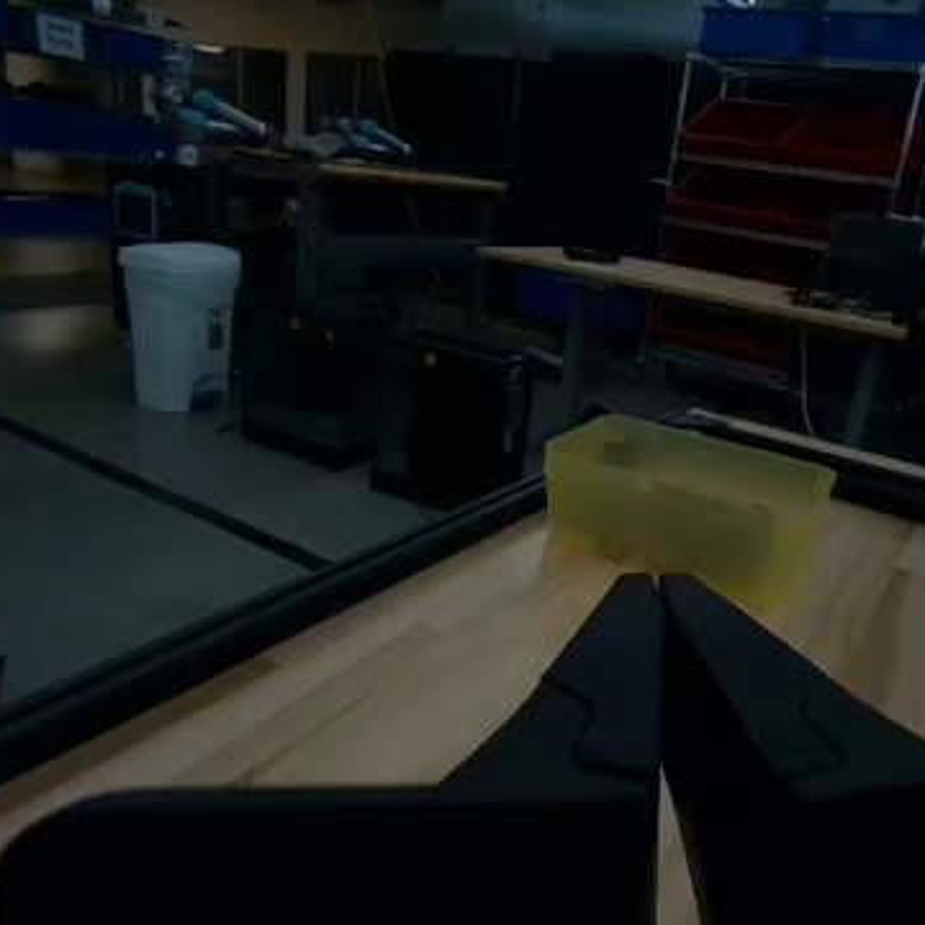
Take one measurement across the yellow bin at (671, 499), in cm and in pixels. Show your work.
Actual size ~ 18.0 cm
Opposite edges: (545, 471), (811, 542)
Size in pixels = sqrt((811 - 545)**2 + (542 - 471)**2) = 275 px
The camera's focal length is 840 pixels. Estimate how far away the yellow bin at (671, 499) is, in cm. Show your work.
Depth = focal length * actual size / size in pixels = 840 * 18.0 / 275 = 55.0 cm
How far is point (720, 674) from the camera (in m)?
0.077
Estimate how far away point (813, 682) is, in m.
0.074
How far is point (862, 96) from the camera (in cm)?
366.4
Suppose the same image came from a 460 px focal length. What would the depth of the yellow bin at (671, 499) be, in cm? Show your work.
Depth = focal length * actual size / size in pixels = 460 * 18.0 / 275 = 30.1 cm
